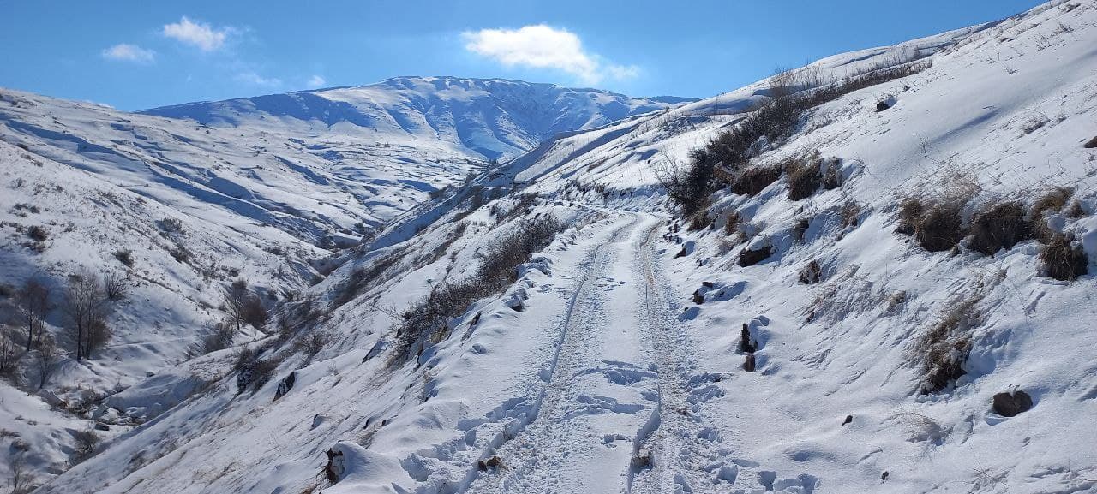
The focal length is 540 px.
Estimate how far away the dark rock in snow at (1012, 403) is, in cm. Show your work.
Opposite edges: (991, 406), (1032, 401)
Actual size ≈ 38.2 cm
Size in pixels = √((1032 - 991)² + (406 - 401)²) = 41 px
Distance from the camera = focal length × actual size / size in pixels = 540 × 38.2 / 41 = 503.1 cm
